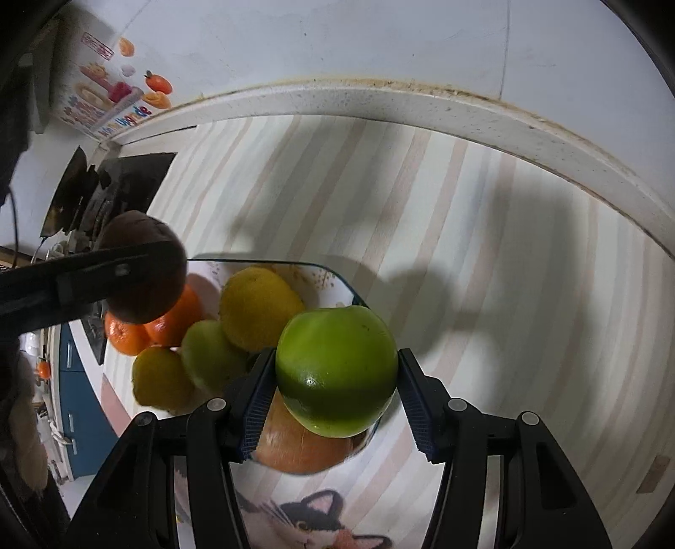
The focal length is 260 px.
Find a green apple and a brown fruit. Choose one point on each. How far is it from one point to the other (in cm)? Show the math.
Green apple: at (336, 357), depth ≈ 8.9 cm
Brown fruit: at (144, 302), depth ≈ 10.3 cm
Gap across the image ≈ 9.6 cm
Depth gap = 10.3 − 8.9 = 1.4 cm
Straight-line distance = √(gap across the image² + depth gap²) = √(9.6² + 1.4²) = 9.7 cm
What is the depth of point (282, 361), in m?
0.096
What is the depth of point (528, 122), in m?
0.132
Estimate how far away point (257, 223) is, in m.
0.242
